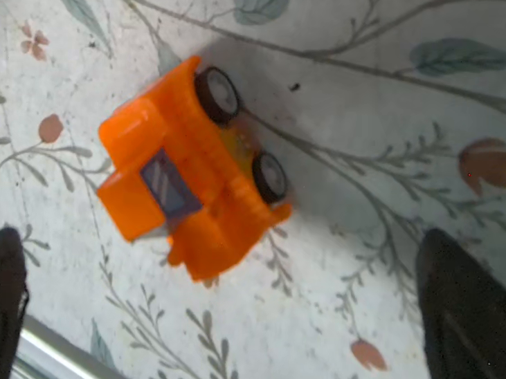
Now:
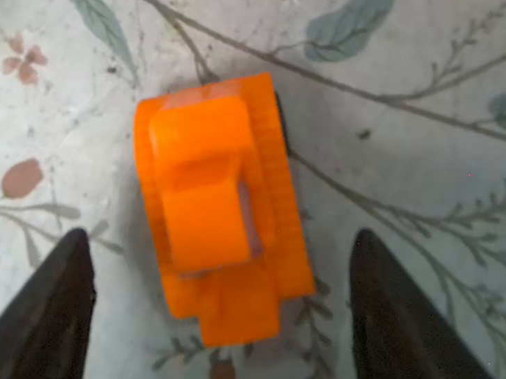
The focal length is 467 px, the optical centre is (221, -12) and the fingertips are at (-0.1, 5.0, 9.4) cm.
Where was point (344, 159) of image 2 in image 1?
[280, 108]
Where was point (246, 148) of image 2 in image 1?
[165, 134]
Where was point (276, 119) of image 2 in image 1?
[196, 100]
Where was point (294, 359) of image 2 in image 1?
[261, 266]
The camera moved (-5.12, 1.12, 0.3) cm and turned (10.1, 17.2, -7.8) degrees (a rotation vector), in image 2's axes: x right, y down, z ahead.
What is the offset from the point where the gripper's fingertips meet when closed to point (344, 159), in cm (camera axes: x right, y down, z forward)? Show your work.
In image 1: (280, 108)
Lens distortion: small
Without the rotation = (280, 108) rotated by (-10.1, -17.2, 7.8) degrees = (114, 201)
Parallax in x = 114 - 344 = -230 px
Pixels from centre = 114 - 221 = -107 px
Depth = (focal length * move right - pixels from centre * move ahead) / parallax = (467 * (-5.12) - (-107) * 0.3) / (-230) = (-2391.04 - (-32.1)) / (-230) = -2358.94 / (-230) = 10.3 cm
Right of the camera: about 2.7 cm
Down from the camera: about 3.6 cm
From the fingertips = (right, down, depth) - fingertips = (2.7, 3.6, 10.3) - (-0.1, 5.0, 9.4) = (2.8, -1.4, 0.9) cm
Between the fingers? maybe
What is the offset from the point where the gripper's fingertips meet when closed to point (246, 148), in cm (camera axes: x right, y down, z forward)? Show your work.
In image 1: (165, 134)
Lens distortion: small
Without the rotation = (165, 134) rotated by (-10.1, -17.2, 7.8) degrees = (-28, 230)
Parallax in x = -28 - 246 = -274 px
Pixels from centre = -28 - 221 = -249 px
Depth = (focal length * move right - pixels from centre * move ahead) / parallax = (467 * (-5.12) - (-249) * 0.3) / (-274) = (-2391.04 - (-74.7)) / (-274) = -2316.34 / (-274) = 8.5 cm
Right of the camera: about 0.5 cm
Down from the camera: about 2.7 cm
From the fingertips = (right, down, depth) - fingertips = (0.5, 2.7, 8.5) - (-0.1, 5.0, 9.4) = (0.6, -2.3, -0.9) cm
Between the fingers? no
